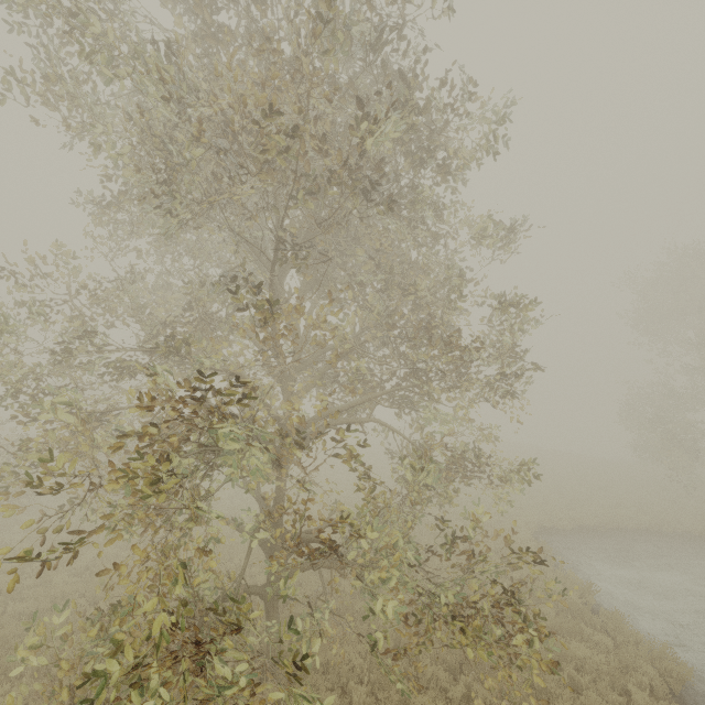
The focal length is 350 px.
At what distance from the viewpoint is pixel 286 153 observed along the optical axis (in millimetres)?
4383

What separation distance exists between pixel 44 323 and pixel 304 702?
8.01 metres

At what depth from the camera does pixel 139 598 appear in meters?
3.77

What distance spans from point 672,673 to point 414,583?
848 centimetres

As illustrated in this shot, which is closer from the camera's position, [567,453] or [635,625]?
[635,625]

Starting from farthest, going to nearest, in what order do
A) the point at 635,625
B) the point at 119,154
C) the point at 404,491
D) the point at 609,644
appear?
1. the point at 404,491
2. the point at 635,625
3. the point at 609,644
4. the point at 119,154

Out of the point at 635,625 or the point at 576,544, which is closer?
the point at 635,625

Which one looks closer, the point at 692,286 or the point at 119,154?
the point at 119,154

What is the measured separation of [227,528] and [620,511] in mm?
20159

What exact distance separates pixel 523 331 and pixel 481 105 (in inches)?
179

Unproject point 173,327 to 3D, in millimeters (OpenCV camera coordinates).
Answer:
(-4158, -576, 8188)

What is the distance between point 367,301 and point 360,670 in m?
8.47

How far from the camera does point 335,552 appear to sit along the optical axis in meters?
5.01

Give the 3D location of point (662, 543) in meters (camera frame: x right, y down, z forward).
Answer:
(14.71, 9.06, 16.72)

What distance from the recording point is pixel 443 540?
14.8 meters

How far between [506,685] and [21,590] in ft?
44.1

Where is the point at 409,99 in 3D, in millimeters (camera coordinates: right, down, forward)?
(879, -3919, 5465)

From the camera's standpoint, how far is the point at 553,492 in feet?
73.9

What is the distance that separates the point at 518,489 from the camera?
9.05 meters

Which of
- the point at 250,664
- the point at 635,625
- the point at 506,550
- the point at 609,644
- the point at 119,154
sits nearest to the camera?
the point at 250,664

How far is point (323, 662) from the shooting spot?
7965 millimetres
